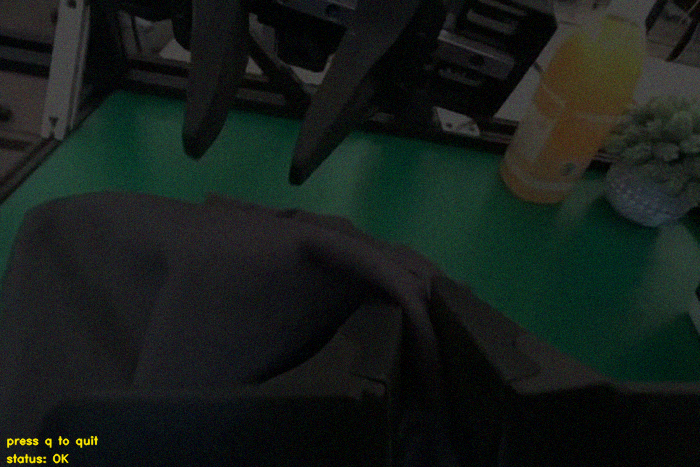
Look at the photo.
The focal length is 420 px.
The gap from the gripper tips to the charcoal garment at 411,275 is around 13 mm.
